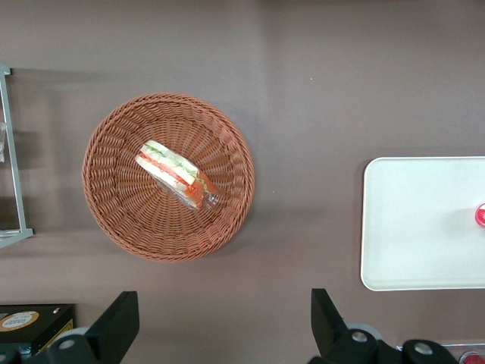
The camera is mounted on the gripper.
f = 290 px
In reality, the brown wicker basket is 29 centimeters wide.
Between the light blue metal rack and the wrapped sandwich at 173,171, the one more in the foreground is the wrapped sandwich.
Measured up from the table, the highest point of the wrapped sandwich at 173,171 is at 13 centimeters.
